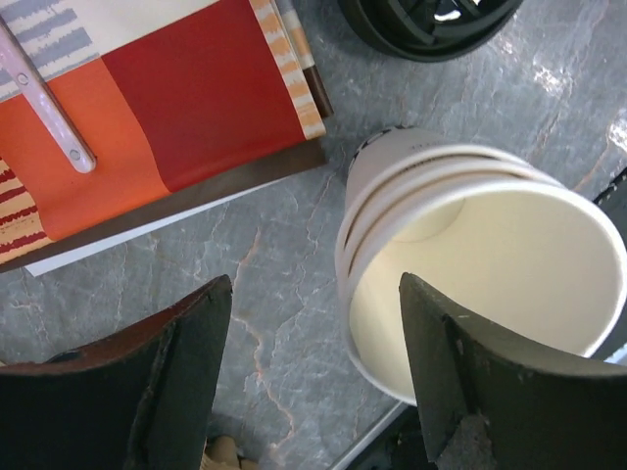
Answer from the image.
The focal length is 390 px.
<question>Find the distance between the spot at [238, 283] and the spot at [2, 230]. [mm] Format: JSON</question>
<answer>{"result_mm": 162}</answer>
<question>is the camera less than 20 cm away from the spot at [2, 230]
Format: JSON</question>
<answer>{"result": false}</answer>
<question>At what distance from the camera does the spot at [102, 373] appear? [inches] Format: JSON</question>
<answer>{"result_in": 2.5}</answer>
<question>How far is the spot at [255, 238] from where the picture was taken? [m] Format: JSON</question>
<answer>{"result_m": 0.270}</answer>
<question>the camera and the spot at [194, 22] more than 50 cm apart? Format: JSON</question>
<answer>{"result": false}</answer>
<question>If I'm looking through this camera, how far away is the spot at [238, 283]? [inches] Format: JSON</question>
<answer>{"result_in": 11.3}</answer>
